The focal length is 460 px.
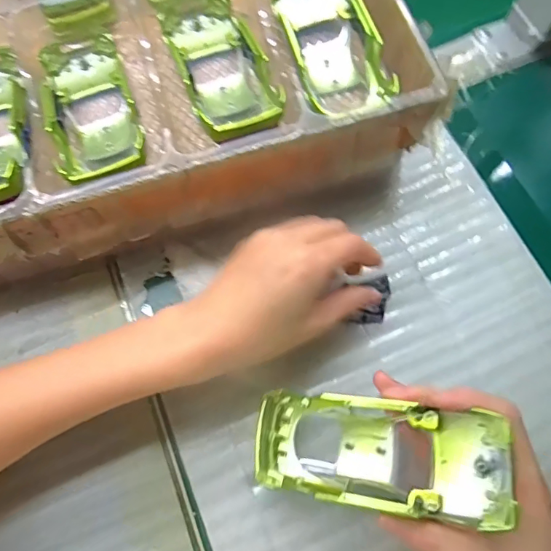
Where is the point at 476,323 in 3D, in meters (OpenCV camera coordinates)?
(0.135, 0.031, 0.325)

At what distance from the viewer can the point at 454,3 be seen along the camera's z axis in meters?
0.57

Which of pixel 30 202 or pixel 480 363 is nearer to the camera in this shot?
pixel 30 202

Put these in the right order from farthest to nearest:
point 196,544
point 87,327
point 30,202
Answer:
point 87,327 → point 196,544 → point 30,202

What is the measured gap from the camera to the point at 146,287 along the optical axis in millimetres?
331

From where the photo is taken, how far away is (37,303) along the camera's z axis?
32.2cm

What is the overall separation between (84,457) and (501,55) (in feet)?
1.48

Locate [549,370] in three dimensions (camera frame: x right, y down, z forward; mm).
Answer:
(178, 61, 319)

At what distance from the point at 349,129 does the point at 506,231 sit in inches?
6.10

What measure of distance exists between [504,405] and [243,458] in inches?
6.10

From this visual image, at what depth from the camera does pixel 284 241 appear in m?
0.26

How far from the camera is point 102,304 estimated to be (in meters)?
0.33

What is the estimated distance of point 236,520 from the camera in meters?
0.29

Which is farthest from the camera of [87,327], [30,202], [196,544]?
[87,327]

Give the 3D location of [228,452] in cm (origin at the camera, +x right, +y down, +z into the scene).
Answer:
(-3.2, 11.2, 30.1)

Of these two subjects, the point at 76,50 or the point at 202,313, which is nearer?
the point at 202,313

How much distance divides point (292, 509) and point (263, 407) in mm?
64

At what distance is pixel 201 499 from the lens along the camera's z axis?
294 millimetres

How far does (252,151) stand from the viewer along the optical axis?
253mm

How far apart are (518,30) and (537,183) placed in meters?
0.14

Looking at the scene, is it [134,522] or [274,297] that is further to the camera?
[134,522]

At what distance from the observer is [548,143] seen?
0.42 m

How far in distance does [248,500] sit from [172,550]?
55 millimetres
